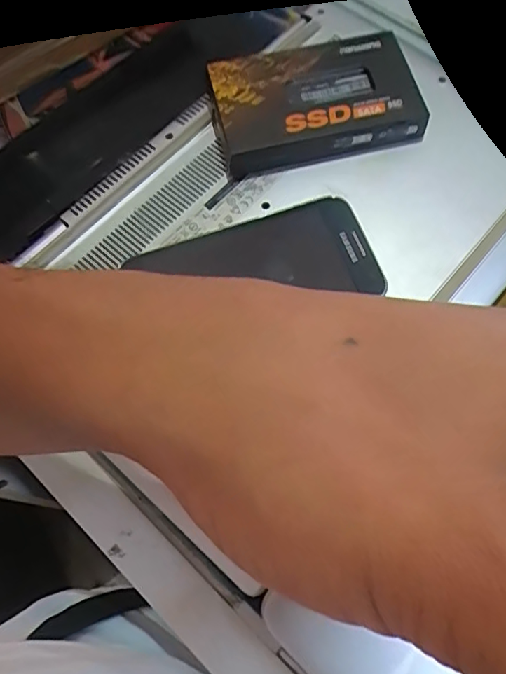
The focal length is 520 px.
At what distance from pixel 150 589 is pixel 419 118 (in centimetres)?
28.2

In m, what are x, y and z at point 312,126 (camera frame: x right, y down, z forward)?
(0.032, -0.115, 0.286)

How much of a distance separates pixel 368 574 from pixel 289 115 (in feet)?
0.86

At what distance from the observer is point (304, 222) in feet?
0.91

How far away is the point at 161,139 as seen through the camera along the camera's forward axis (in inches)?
12.16

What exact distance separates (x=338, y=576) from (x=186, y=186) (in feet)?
0.89

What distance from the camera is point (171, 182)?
0.30 metres

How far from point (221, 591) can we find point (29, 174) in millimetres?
294

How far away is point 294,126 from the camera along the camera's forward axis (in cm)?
28.8

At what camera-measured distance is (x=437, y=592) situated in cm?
7.8

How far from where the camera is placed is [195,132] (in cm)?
31.2

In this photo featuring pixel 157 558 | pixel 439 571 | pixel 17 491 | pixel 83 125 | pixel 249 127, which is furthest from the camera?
pixel 17 491

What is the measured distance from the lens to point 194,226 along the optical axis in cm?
29.0

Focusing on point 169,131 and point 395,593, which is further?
point 169,131

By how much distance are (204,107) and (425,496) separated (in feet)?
0.96

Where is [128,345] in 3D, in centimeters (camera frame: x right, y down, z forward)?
(-2.3, 0.1, 9.7)

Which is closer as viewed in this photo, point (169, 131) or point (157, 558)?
point (157, 558)

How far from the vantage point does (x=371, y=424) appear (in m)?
0.09

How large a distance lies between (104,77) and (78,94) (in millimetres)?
20

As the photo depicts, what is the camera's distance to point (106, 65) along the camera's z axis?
336 millimetres

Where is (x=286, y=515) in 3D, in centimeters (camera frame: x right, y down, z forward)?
(0.6, 3.0, 8.7)

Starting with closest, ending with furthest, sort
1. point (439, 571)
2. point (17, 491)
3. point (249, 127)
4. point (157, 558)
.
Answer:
point (439, 571) < point (157, 558) < point (249, 127) < point (17, 491)

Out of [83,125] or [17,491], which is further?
[17,491]
